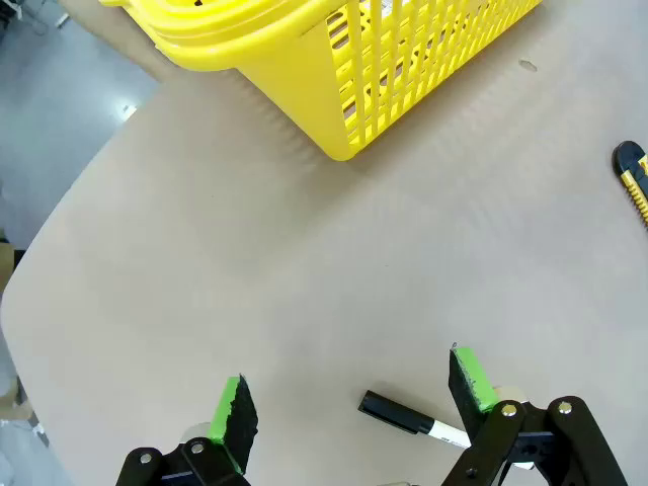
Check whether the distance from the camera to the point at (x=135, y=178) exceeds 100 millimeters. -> Yes.
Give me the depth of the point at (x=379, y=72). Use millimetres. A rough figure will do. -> About 164 millimeters.
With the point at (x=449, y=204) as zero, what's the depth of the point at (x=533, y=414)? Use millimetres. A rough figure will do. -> About -158 millimeters.
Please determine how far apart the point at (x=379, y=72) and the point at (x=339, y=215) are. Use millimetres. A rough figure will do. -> About 112 millimeters.
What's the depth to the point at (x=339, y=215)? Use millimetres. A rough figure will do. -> About 254 millimeters.
